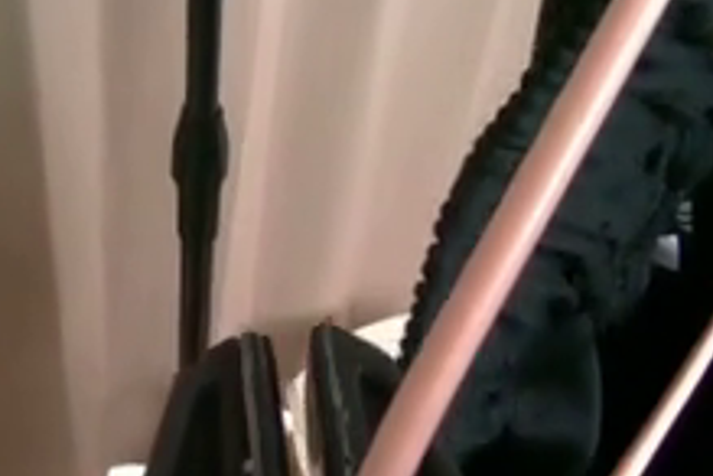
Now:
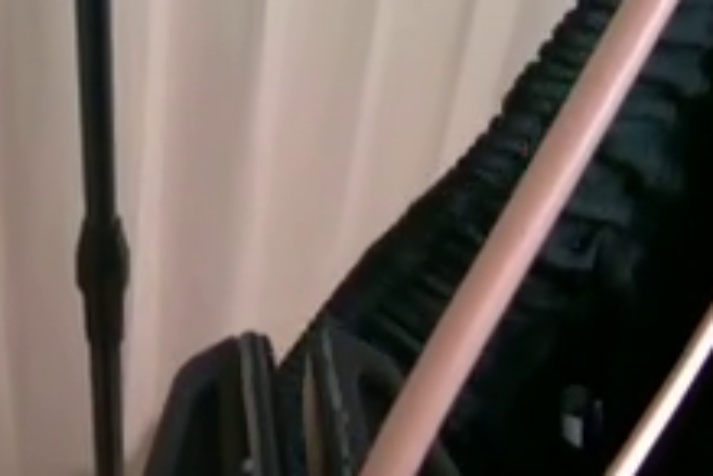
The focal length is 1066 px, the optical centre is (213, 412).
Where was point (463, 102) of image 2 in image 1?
hidden
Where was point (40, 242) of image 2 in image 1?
[140, 133]
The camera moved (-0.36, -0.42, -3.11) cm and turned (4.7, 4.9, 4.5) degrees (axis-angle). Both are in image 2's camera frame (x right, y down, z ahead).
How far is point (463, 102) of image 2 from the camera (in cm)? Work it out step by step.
Match in image 1: hidden, so can't triangulate
Depth ~ 139.4 cm
